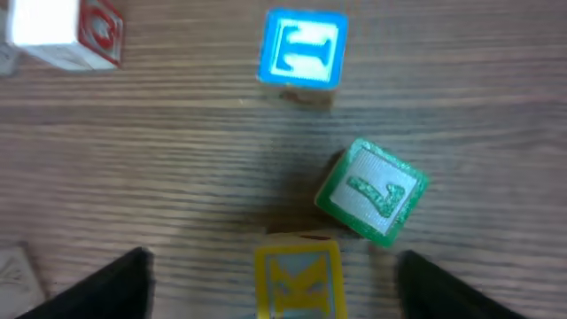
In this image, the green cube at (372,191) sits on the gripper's right.
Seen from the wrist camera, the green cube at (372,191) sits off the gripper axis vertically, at 2 centimetres up.
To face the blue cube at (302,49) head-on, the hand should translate 1 centimetre right and 6 centimetres up.
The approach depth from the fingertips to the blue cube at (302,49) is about 4 centimetres.
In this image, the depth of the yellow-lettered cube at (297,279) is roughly 10 centimetres.
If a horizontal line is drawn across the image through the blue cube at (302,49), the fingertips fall below it.
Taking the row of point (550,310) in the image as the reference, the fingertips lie above it.
